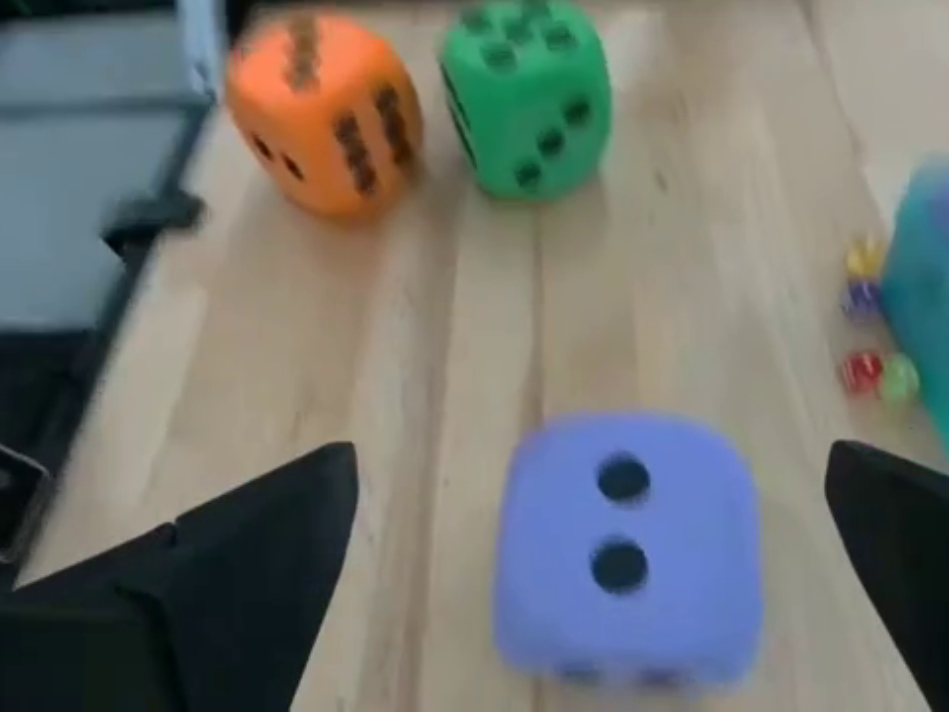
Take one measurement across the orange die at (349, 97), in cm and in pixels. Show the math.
Actual size ≈ 10.0 cm
Edge pixels: (261, 165), (399, 59)
Size in pixels = √((399 − 261)² + (165 − 59)²) = 174 px
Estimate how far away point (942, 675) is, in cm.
8.2
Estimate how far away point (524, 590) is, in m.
0.187
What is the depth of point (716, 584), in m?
0.185
